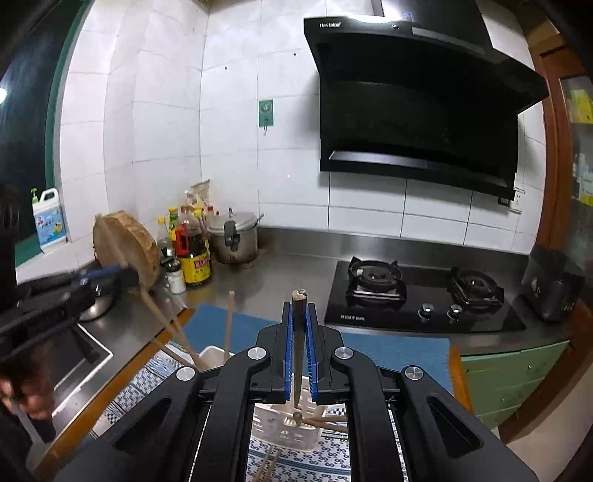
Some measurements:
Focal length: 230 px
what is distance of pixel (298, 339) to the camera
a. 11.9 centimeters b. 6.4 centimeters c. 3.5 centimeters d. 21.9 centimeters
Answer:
a
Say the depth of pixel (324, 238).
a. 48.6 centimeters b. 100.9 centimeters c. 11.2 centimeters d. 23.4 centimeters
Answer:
b
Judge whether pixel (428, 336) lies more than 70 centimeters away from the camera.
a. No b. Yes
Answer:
a
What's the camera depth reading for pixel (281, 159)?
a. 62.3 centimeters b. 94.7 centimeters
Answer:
b
